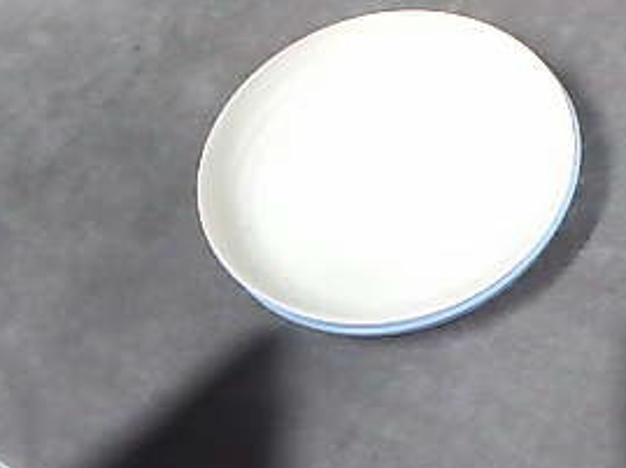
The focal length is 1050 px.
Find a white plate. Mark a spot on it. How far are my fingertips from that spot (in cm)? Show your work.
Where the fingertips would meet: at (464, 358), depth ~ 12.3 cm
White plate: at (387, 173), depth ~ 57.2 cm
Forward = object depth - fingertip depth = 57.2 - 12.3 = 44.9 cm
Right of the fingertips ~ -3.8 cm
Down from the fingertips ~ 0.7 cm
Total distance = sqrt(forward**2 + right**2 + down**2) = sqrt(44.9**2 + (-3.8)**2 + 0.7**2) = 45.1 cm
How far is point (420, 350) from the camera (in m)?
0.510
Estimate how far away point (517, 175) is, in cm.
55.0
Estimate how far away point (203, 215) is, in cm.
55.9
